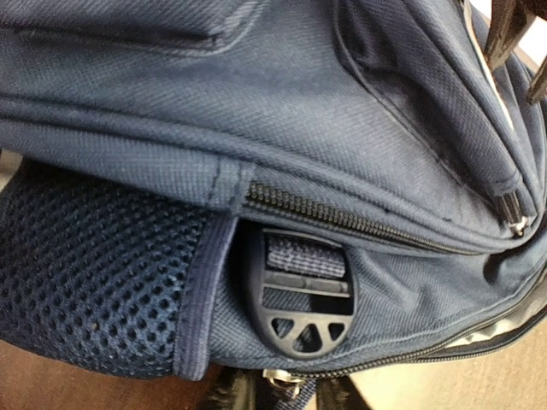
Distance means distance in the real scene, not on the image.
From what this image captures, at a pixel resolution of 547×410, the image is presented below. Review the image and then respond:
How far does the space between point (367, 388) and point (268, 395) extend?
0.171 ft

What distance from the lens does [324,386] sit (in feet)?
0.23

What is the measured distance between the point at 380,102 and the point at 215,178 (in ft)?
0.14

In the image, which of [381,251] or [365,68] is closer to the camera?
[365,68]

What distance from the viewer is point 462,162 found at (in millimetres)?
76

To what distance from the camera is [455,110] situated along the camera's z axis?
2.38 inches

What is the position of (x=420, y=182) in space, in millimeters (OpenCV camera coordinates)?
(39, -9, 73)

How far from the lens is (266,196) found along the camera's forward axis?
0.06m

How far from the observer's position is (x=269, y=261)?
70 mm

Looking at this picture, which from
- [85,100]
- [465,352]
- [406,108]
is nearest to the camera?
[85,100]

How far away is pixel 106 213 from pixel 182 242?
0.070 ft

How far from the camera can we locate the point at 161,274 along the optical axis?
6.1 cm

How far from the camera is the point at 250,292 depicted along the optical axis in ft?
0.22

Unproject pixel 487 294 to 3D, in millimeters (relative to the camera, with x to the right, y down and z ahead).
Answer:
(86, 34, 96)

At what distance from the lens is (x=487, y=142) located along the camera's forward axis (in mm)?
64

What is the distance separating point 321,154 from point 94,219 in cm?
5.6

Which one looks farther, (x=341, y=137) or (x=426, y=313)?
(x=426, y=313)
